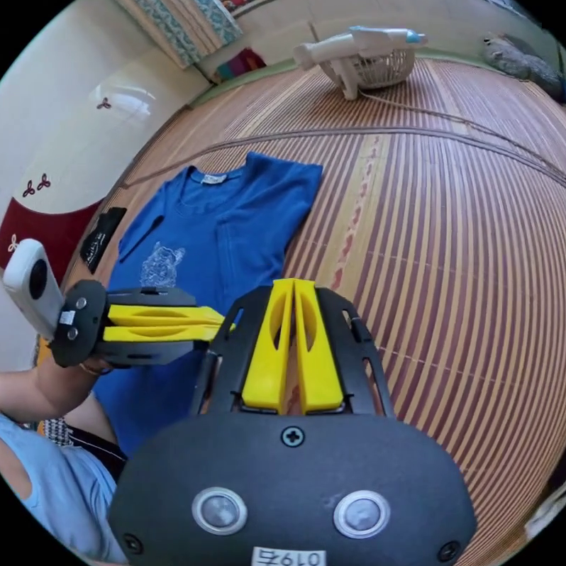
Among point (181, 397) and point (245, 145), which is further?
point (245, 145)

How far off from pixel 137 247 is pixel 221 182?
1.153 feet

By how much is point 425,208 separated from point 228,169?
18.88 inches

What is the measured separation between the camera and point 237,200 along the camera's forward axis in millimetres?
399

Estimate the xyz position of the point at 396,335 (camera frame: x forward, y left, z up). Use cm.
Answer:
(19.5, -12.5, -5.8)

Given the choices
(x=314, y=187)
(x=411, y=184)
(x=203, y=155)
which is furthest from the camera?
(x=203, y=155)

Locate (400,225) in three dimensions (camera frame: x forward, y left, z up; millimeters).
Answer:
(237, -159, 79)

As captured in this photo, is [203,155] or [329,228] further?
[203,155]

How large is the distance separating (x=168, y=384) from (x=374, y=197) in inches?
18.53

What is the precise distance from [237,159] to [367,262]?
0.466 meters

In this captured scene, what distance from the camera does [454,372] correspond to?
150 millimetres

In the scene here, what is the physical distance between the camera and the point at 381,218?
25.2cm

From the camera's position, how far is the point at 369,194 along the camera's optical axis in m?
0.275

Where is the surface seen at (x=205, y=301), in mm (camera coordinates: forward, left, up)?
(340, 138, -33)

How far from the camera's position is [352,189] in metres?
0.292

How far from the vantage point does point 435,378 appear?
158 millimetres

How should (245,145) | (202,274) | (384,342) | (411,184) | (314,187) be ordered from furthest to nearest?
(245,145) → (202,274) → (314,187) → (411,184) → (384,342)

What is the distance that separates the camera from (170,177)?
2.298 ft

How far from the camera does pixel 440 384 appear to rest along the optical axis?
0.153 m

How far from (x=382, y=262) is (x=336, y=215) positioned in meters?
0.104

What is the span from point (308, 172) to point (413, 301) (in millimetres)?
271

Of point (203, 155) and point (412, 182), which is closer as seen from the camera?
point (412, 182)

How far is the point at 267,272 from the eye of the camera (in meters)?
0.293
